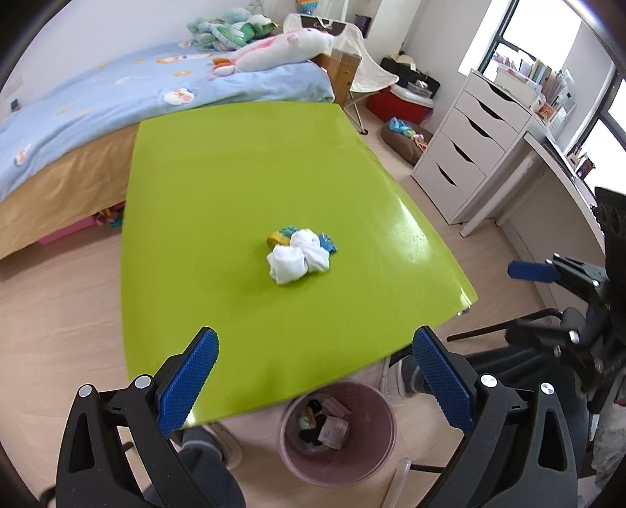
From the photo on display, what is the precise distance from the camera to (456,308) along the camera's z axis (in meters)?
0.292

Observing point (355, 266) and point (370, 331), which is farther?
point (355, 266)

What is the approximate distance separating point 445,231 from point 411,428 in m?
0.842

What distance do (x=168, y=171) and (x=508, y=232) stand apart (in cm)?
167.7

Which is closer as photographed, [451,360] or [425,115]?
[451,360]

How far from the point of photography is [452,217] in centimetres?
100.2

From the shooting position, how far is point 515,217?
108.5 cm

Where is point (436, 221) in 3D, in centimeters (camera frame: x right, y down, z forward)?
(56.2, -20.1, 101.5)

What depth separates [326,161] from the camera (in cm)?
39.3

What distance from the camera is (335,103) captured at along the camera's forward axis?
574mm

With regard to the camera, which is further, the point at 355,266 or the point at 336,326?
the point at 355,266

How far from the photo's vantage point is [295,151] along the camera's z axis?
390 millimetres

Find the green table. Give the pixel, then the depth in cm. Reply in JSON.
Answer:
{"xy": [243, 156], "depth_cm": 35.4}

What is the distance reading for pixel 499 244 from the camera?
1093mm

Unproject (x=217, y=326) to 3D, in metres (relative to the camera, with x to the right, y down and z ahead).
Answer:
(-0.096, 0.060, 0.216)

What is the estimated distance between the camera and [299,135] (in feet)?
1.392

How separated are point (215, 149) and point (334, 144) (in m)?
0.227

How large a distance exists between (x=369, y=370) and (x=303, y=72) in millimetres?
842
